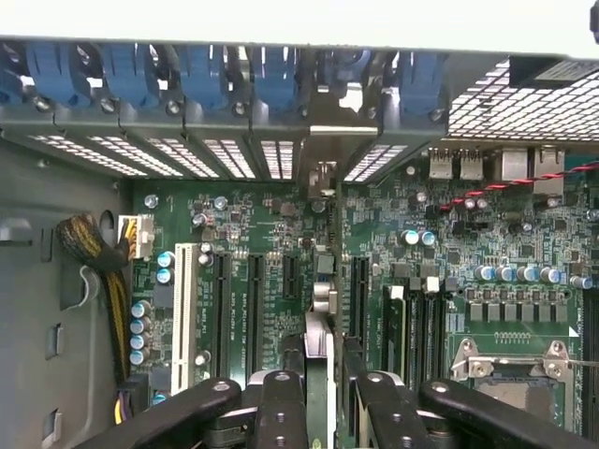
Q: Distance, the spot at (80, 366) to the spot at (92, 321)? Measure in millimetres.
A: 22 mm
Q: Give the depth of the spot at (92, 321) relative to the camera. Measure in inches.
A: 7.4 in
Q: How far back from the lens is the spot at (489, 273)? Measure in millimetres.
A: 213 mm
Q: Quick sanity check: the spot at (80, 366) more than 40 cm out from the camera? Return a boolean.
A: false
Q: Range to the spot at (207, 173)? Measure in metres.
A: 0.195 m
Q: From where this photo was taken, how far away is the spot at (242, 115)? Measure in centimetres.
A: 11.3 cm
